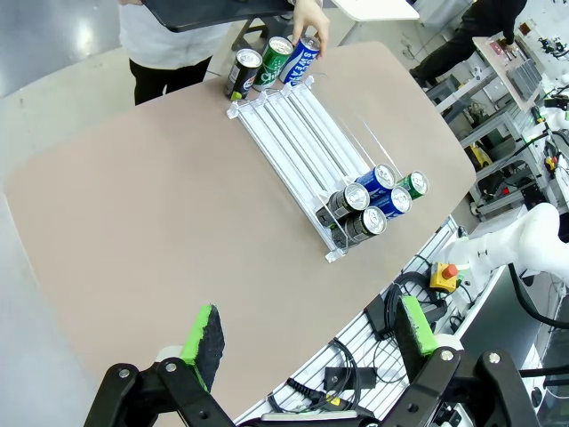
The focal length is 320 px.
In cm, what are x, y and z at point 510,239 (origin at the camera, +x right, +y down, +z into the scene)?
(65.0, 6.4, 76.1)

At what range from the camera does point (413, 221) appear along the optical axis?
77.0cm

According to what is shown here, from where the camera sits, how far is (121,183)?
525 millimetres

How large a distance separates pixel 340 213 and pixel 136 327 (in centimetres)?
40.4

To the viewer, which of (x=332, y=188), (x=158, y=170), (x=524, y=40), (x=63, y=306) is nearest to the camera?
(x=63, y=306)

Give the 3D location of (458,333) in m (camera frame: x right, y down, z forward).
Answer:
(0.535, 0.354, 0.843)

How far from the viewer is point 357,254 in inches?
26.48

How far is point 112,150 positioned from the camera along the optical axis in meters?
0.533

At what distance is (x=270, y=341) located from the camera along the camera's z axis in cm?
54.8

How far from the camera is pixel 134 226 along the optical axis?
1.688ft

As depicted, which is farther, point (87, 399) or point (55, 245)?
point (87, 399)

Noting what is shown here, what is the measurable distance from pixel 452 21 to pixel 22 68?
427.0 cm

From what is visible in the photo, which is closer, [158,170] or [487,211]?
[158,170]

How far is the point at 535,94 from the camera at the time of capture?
170.6 cm

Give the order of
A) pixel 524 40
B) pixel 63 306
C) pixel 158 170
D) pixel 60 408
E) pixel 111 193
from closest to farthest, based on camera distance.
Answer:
pixel 63 306 → pixel 111 193 → pixel 158 170 → pixel 60 408 → pixel 524 40

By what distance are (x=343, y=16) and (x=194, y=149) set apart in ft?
8.430

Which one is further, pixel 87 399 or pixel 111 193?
pixel 87 399

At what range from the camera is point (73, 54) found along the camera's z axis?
1.436 m

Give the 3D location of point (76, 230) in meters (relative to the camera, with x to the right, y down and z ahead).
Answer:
(-0.354, 0.023, 0.470)

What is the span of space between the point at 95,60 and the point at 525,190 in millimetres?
2928

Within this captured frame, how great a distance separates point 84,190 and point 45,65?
61.96 inches

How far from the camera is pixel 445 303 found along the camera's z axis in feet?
2.821

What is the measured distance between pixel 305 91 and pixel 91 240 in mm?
581
